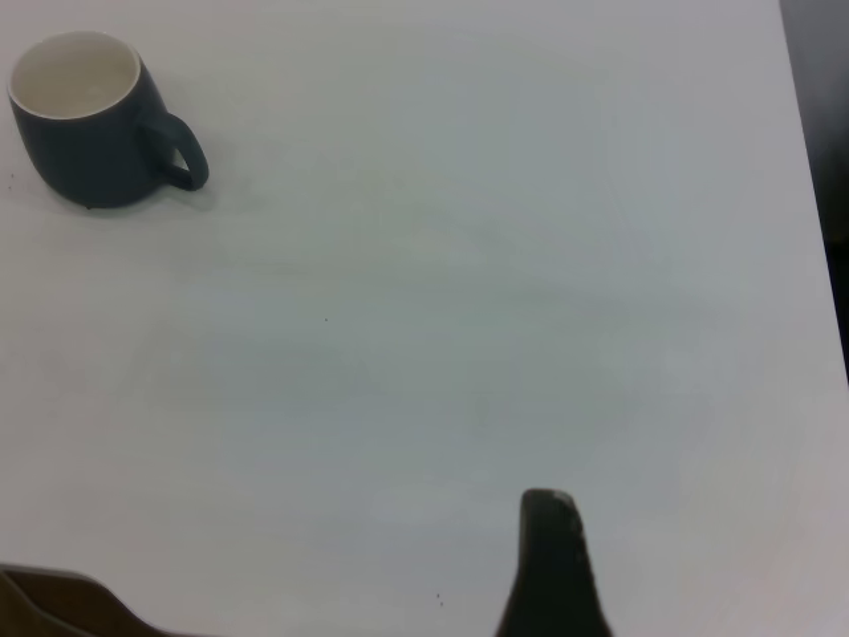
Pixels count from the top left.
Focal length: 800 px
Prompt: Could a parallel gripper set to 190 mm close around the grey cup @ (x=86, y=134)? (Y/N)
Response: Y

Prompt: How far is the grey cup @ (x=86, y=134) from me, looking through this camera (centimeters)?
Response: Its depth is about 49.6 cm.

